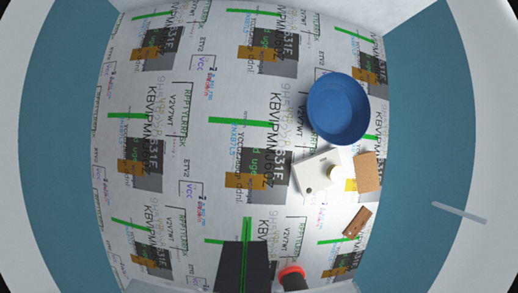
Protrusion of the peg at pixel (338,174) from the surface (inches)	1.1
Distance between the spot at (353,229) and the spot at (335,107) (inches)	15.3
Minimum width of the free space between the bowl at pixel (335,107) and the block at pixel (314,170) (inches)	0.6
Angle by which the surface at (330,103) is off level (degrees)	0
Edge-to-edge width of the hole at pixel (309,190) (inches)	0.7
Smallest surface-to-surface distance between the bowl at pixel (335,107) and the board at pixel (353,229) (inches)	8.8
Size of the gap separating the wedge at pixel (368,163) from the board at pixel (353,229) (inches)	1.7
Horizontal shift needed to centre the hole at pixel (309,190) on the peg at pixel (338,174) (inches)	3.2
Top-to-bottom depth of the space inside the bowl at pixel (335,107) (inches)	2.0
